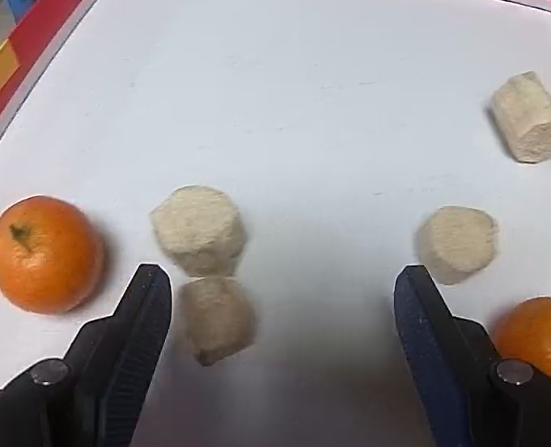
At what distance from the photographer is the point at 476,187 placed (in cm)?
17.2

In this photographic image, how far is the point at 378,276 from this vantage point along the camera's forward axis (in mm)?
155

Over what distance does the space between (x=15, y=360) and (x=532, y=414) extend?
142 millimetres

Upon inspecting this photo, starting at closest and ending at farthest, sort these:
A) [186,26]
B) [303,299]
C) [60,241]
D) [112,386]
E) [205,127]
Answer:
[112,386]
[60,241]
[303,299]
[205,127]
[186,26]

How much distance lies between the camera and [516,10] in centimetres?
23.0

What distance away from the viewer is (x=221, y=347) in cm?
13.3

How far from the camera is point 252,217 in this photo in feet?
0.542

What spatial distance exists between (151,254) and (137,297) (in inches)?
2.02

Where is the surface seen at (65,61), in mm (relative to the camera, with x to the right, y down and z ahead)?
(-97, -72, 207)

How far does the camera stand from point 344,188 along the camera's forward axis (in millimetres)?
171

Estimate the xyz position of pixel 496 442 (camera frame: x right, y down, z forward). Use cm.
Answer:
(3.4, 3.6, 6.9)

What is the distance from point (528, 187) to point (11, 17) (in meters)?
1.914

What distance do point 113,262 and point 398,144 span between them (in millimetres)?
110

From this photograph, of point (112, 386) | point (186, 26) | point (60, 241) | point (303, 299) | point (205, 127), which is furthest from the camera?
point (186, 26)

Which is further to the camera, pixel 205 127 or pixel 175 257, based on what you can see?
pixel 205 127

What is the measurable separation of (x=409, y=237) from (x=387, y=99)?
0.063m

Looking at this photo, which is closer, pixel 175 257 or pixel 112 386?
pixel 112 386

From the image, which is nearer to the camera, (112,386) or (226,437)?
(112,386)

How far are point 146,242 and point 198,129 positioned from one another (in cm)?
5.0

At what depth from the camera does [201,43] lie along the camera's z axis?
0.692ft

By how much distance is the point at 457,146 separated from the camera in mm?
181

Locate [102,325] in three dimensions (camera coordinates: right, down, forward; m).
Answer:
(-0.035, 0.022, 0.097)

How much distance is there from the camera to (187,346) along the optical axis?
0.144m
